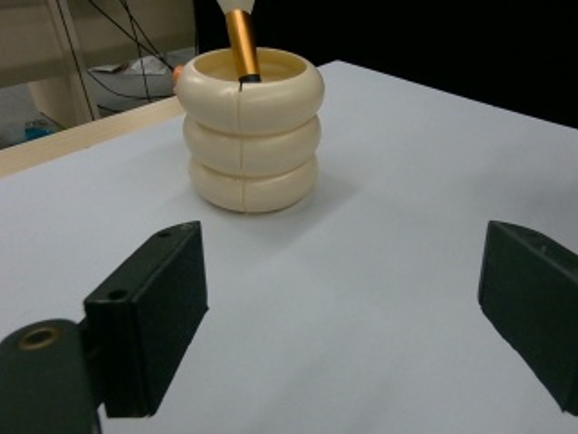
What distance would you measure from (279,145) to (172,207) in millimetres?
101

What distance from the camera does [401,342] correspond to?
0.216 meters

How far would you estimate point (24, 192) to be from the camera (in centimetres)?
32.0

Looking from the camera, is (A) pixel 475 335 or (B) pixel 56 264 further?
(B) pixel 56 264

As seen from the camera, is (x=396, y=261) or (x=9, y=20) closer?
(x=396, y=261)

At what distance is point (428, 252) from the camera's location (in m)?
0.275

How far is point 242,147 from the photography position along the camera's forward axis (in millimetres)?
265

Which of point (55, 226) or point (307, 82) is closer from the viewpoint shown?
point (307, 82)

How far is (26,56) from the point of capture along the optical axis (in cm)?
146.6

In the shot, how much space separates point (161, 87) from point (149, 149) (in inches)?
85.74

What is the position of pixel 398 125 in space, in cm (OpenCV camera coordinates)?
(12.4, -10.4, 43.9)

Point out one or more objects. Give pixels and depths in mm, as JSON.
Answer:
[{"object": "holder", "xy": [251, 140], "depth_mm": 263}]

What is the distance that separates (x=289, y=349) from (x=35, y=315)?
5.66 inches

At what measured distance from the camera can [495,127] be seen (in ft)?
1.458

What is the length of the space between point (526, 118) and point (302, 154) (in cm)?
34.9

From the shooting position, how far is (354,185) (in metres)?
0.341

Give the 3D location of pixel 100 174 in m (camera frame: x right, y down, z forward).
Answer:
(-0.161, -0.036, 0.344)

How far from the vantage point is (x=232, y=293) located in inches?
9.53
